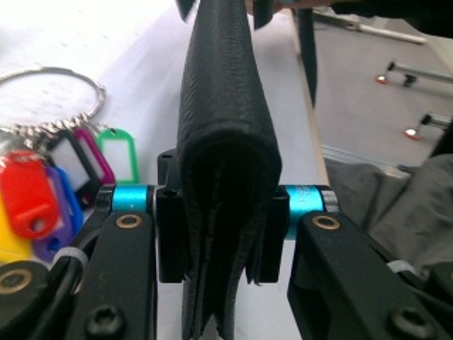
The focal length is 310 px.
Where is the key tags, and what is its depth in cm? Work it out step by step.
Location: (26, 192)
Edges: (2, 204), (51, 186)
Span in pixels = sqrt((51 - 2)**2 + (204 - 186)**2) = 52 px
Physical span ~ 2.3 cm
Distance from the camera = focal length * physical span / span in pixels = 310 * 2.3 / 52 = 13.7 cm
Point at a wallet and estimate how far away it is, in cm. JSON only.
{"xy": [226, 135], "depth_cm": 5.9}
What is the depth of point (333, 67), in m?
2.04
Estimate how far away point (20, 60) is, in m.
0.26
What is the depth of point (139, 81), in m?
0.26
